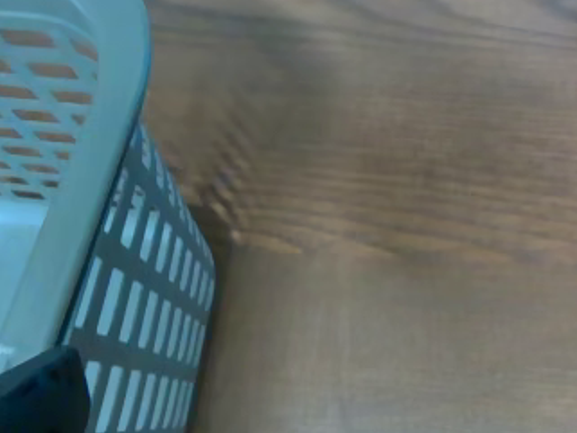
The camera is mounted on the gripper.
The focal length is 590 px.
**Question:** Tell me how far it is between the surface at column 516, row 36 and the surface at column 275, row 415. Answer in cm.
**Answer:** The direct distance between the surface at column 516, row 36 and the surface at column 275, row 415 works out to 38cm.

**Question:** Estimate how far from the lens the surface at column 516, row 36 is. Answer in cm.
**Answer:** The picture puts the surface at column 516, row 36 at a depth of 50cm.

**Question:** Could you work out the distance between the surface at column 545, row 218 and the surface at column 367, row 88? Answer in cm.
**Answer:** The actual distance between the surface at column 545, row 218 and the surface at column 367, row 88 is close to 19cm.

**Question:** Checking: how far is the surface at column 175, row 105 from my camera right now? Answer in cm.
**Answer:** The surface at column 175, row 105 sits 53cm from the camera.

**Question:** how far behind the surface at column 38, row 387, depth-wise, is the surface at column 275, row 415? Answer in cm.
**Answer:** The offset in depth of the surface at column 275, row 415 relative to the surface at column 38, row 387 is 34cm.

